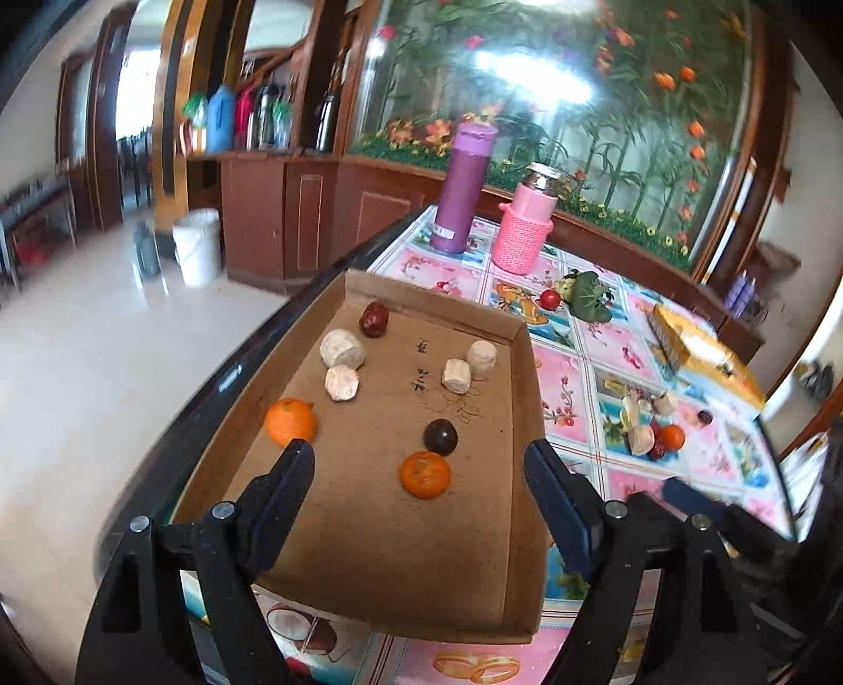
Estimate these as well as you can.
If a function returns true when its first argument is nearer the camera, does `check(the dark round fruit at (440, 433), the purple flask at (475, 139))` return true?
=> Yes.
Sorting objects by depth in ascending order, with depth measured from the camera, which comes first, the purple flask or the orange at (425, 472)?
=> The orange.
